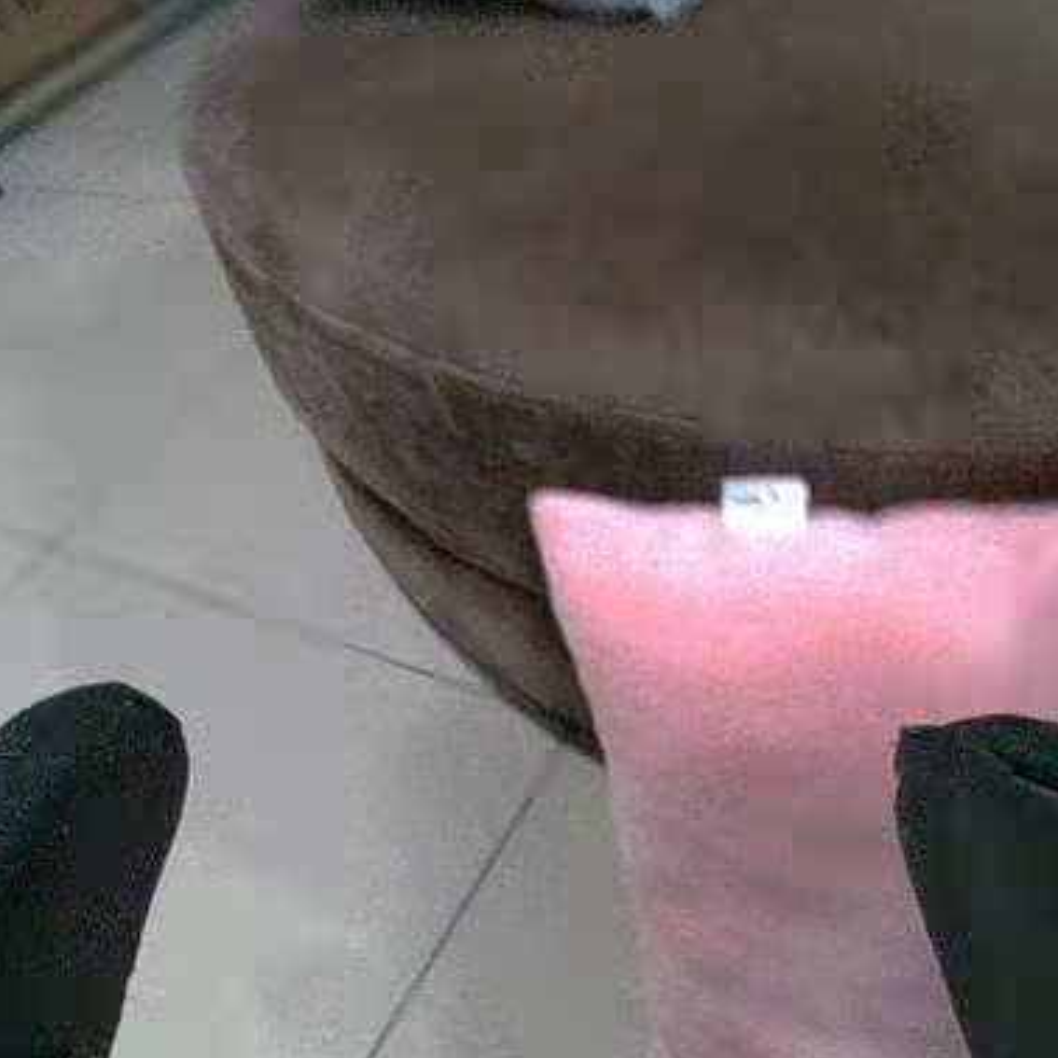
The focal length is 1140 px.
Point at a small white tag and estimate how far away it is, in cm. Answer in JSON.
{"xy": [754, 502], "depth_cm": 40.5}
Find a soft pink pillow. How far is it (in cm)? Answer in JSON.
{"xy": [754, 664], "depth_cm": 40.4}
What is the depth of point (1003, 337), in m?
0.385
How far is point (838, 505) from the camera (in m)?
0.435
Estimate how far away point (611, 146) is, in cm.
47.6
